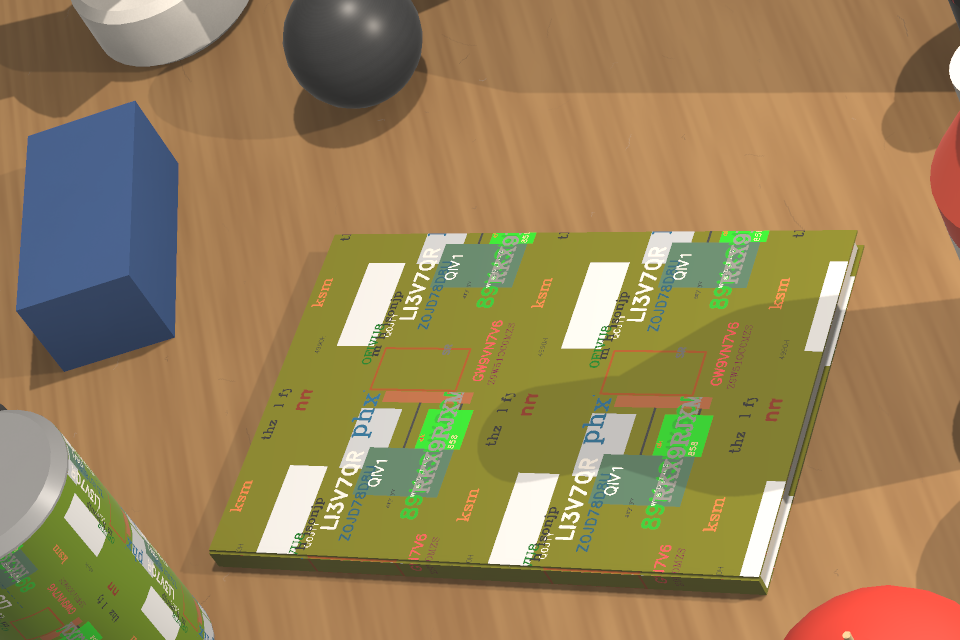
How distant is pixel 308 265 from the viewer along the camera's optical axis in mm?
1199

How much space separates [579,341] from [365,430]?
0.283ft

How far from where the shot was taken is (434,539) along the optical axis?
1.07 m

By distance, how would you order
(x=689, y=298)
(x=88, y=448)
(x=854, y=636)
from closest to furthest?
(x=854, y=636)
(x=689, y=298)
(x=88, y=448)

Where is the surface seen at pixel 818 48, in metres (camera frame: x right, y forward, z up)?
(0.130, 1.166, 0.105)

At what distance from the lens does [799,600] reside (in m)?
1.01

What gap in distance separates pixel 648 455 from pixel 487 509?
0.06m

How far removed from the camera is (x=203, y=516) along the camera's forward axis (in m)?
1.14

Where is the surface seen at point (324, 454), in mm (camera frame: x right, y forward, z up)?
(-57, 1118, -50)

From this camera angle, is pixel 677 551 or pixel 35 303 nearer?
pixel 677 551

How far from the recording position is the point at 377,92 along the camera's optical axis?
47.87 inches

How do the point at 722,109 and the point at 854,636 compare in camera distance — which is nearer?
the point at 854,636

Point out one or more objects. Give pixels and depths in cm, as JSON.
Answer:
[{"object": "ball", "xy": [352, 48], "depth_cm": 120.1}, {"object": "book", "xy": [546, 408], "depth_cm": 109.1}]

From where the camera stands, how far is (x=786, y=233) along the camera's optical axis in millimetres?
1099

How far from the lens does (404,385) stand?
3.690 feet

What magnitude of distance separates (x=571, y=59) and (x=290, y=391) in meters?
0.18

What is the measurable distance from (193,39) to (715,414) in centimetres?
34.9

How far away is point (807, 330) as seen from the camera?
106.7 cm
